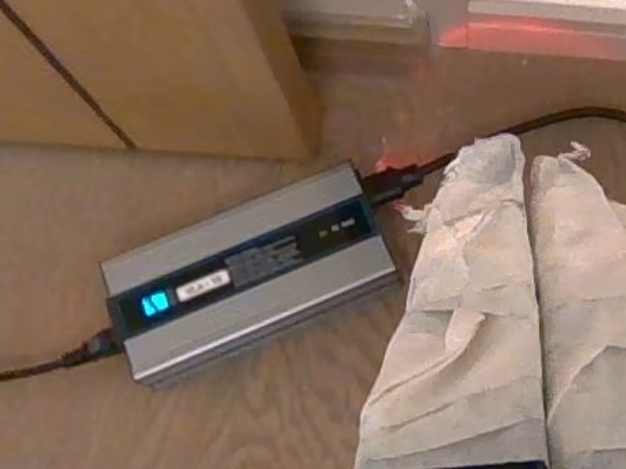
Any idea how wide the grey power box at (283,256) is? 10.8 centimeters.
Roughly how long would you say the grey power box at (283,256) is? 22.1 centimeters.
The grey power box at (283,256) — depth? 70.7 centimeters.
